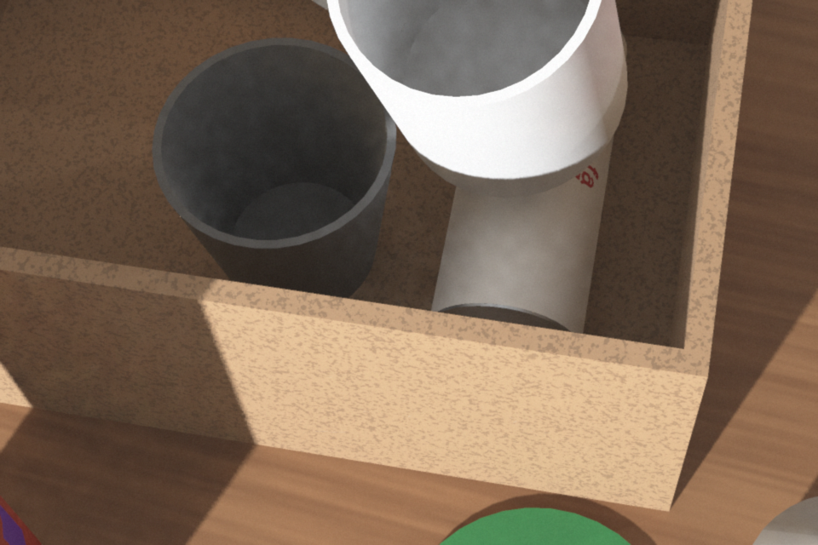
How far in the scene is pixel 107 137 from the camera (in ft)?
2.097

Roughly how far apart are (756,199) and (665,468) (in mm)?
136

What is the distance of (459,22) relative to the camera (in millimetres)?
561

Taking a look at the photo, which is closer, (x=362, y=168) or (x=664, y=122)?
(x=362, y=168)

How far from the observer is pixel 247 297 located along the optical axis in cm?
47.4

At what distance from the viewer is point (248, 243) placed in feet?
1.726

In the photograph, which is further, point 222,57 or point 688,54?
point 688,54

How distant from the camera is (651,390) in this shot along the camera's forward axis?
0.471 metres

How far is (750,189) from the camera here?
61.7cm

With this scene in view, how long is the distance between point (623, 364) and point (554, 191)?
0.377ft

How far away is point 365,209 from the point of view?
0.533m

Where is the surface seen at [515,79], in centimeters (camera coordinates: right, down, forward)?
(3.6, -6.6, 55.3)

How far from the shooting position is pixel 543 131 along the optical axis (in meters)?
0.485

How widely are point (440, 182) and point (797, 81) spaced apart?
146mm

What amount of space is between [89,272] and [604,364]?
15.3 cm

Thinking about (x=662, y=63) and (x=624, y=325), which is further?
(x=662, y=63)

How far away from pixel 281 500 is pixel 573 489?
0.102 meters

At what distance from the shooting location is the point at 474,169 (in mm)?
517

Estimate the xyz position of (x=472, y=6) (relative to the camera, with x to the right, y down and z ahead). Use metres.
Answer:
(0.022, -0.092, 0.561)

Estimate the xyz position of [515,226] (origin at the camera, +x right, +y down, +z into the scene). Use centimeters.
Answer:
(3.6, -1.5, 55.2)

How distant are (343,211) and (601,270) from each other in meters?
0.099
